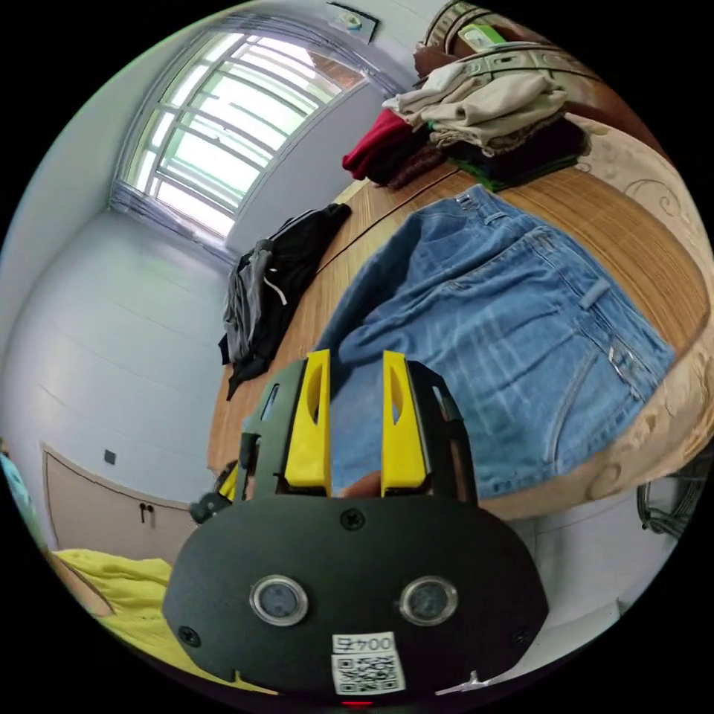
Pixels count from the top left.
The distance from the camera to the spot at pixel (462,364) is 0.25 m.
The spot at pixel (199,227) is at a depth of 1.73 m.
Of the spot at pixel (439,352) and the spot at pixel (474,422), the one with the larger depth is the spot at pixel (439,352).
As far as I can tell, the spot at pixel (467,392) is 0.24 m from the camera.
